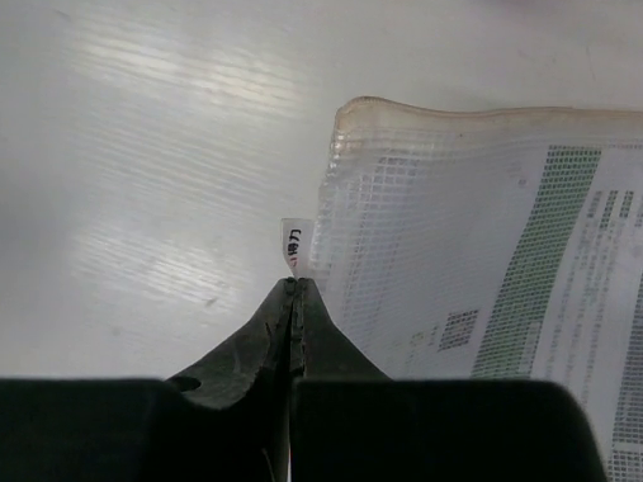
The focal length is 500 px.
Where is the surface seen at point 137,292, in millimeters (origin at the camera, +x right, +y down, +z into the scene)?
(-106, 29, 285)

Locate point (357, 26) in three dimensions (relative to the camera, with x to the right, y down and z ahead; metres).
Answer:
(0.019, -0.117, 0.267)

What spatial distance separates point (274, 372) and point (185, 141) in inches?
8.62

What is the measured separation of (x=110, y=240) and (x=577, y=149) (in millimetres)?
263

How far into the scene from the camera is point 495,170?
10.42 inches

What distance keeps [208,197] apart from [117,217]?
0.055 metres

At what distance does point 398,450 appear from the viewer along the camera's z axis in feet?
0.102

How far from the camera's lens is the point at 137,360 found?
28.9cm

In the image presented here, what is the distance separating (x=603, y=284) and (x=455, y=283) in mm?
81

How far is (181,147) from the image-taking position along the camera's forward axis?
0.277 meters

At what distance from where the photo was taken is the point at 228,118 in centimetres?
27.5

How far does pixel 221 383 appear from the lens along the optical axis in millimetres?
74

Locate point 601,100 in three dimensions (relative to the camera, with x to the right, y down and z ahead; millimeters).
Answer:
(149, -74, 263)

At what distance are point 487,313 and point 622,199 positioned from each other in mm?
94

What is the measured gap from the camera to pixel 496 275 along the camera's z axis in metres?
0.272

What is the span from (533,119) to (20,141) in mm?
288

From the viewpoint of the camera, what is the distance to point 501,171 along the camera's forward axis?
0.265 meters

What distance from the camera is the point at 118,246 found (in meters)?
0.284
